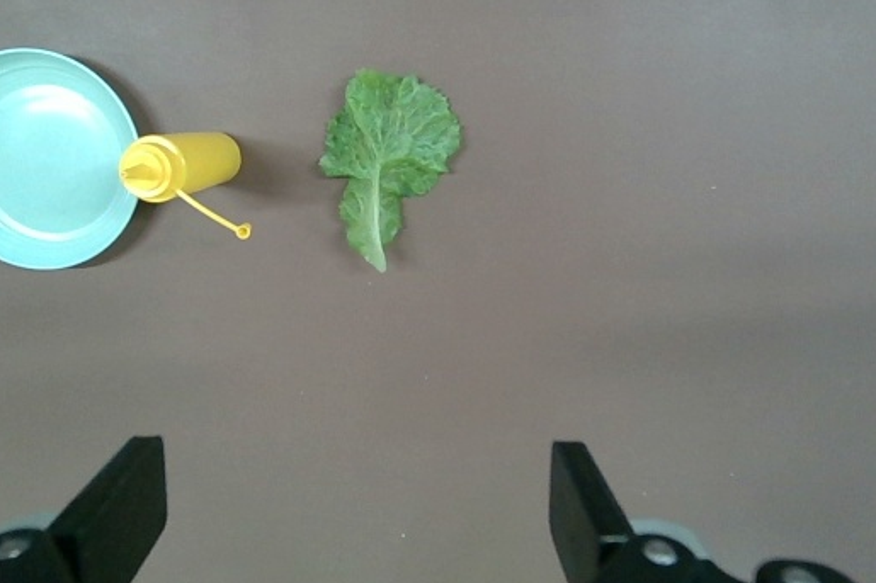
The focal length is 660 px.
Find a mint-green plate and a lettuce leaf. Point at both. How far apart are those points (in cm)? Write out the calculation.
Mint-green plate: pixel (26, 153), depth ≈ 60.7 cm
Lettuce leaf: pixel (386, 157), depth ≈ 57.1 cm
Offset across the image ≈ 33.7 cm
Depth offset = 60.7 − 57.1 = 3.6 cm
Total distance = √(offset across the image² + depth offset²) = √(33.7² + 3.6²) = 33.9 cm
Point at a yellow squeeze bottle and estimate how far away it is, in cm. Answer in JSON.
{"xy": [182, 165], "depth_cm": 47.2}
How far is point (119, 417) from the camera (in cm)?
65.0
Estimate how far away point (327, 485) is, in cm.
64.7
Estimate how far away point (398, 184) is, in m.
0.587
